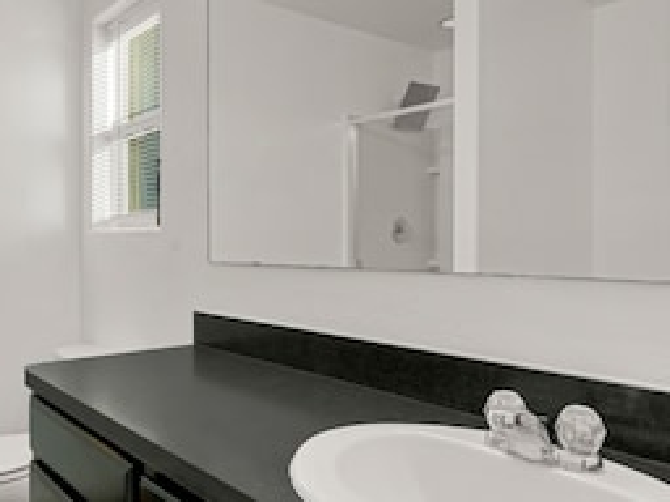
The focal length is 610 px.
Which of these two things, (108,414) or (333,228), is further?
(333,228)

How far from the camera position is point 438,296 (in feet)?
4.24

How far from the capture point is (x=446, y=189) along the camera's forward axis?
1.27 metres

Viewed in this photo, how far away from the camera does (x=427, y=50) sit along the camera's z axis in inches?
50.8

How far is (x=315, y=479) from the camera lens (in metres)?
0.80

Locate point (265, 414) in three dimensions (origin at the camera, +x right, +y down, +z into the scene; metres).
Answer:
(-0.14, 0.30, 1.14)

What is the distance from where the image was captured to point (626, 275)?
1.03m

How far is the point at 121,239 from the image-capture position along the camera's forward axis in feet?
7.48

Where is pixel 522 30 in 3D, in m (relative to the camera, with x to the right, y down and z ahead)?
(0.31, -0.39, 1.18)

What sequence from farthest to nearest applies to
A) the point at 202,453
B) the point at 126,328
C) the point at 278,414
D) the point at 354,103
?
the point at 126,328 > the point at 354,103 > the point at 278,414 > the point at 202,453

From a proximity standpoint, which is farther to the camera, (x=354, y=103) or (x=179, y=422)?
(x=354, y=103)

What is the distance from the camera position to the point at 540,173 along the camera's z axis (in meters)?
1.15

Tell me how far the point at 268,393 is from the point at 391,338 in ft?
0.96

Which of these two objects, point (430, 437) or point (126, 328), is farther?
point (126, 328)

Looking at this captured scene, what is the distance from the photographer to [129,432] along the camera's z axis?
3.27 ft

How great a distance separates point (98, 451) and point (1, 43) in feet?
6.46

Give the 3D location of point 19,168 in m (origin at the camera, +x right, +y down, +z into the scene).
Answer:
(-1.35, -0.35, 2.36)

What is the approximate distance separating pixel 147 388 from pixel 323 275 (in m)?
0.51

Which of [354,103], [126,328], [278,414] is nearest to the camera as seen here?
[278,414]

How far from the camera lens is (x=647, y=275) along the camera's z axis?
1.01 m

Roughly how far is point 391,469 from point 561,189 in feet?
1.77

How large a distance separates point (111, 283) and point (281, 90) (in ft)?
3.91

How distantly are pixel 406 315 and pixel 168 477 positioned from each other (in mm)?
619
